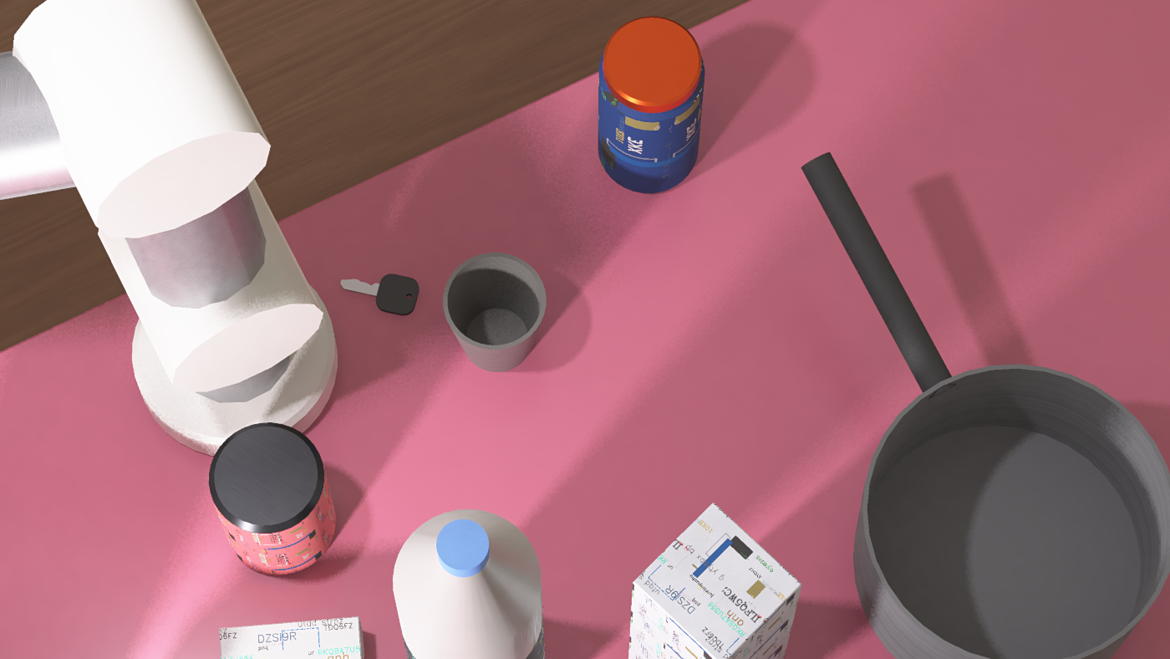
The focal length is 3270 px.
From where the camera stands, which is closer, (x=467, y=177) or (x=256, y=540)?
(x=256, y=540)

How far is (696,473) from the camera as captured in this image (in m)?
2.20

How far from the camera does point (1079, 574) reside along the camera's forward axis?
2171 mm

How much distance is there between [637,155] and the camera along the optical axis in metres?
2.20

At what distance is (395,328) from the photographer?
2233 mm

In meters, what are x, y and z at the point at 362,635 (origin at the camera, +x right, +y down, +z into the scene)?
(-0.147, 0.201, 2.151)

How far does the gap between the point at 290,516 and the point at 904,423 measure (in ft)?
1.31

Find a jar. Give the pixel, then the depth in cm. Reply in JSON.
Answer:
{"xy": [650, 104], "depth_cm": 212.3}

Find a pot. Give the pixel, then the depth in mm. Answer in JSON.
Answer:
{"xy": [999, 496], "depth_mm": 2189}

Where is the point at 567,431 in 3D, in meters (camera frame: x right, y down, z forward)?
(-0.012, 0.069, 2.208)

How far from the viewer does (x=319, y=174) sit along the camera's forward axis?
296.9 cm

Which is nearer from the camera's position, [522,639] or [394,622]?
[522,639]

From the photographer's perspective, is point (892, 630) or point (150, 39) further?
point (892, 630)

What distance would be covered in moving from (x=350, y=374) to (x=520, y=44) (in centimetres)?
84.9

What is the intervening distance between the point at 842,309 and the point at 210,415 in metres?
0.44

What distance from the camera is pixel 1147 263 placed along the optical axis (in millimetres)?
2249

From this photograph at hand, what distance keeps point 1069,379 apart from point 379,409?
0.47 metres

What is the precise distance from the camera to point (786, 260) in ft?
7.38

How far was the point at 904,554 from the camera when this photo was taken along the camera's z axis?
2.18m
